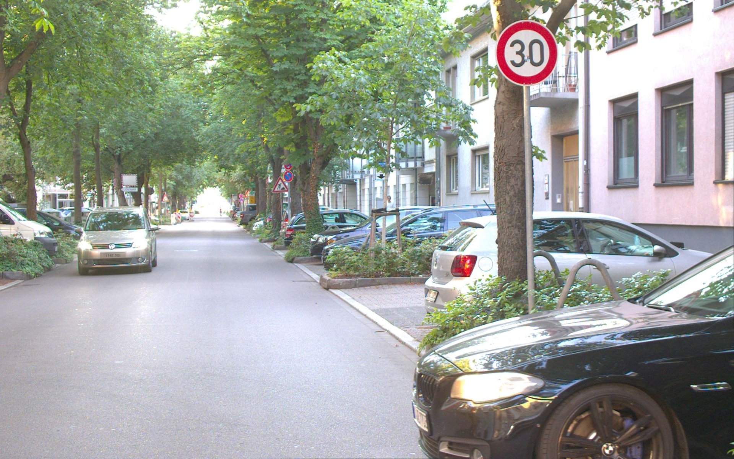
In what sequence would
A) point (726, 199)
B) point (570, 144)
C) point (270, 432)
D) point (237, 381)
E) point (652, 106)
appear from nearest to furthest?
1. point (270, 432)
2. point (237, 381)
3. point (726, 199)
4. point (652, 106)
5. point (570, 144)

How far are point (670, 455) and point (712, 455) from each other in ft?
0.77

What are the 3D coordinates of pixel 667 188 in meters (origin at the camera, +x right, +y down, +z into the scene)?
(6.08, -0.73, 26.24)

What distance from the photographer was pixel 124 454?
808 centimetres

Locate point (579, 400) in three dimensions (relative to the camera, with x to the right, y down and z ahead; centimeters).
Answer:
(105, 85, 643)

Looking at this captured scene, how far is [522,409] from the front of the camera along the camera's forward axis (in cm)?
649

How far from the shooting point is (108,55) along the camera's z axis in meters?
37.0

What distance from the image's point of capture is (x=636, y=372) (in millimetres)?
6487

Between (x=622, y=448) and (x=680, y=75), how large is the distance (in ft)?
65.4

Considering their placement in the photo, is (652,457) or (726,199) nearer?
(652,457)

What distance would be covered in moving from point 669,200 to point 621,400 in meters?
20.2

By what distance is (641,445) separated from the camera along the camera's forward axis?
6.50 m

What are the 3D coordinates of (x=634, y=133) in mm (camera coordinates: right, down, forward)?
(6044, -2037, 29379)

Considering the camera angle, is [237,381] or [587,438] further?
[237,381]

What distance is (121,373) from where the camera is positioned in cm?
1214

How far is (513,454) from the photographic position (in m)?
6.41

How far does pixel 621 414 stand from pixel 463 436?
0.80 metres

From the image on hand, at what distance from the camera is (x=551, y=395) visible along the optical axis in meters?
6.46

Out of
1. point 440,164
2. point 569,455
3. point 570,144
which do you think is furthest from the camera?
point 440,164

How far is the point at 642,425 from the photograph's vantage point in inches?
266

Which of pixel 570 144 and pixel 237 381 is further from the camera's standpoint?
pixel 570 144

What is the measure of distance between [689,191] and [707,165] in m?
0.99

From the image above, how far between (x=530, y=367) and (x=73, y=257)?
32.8 meters
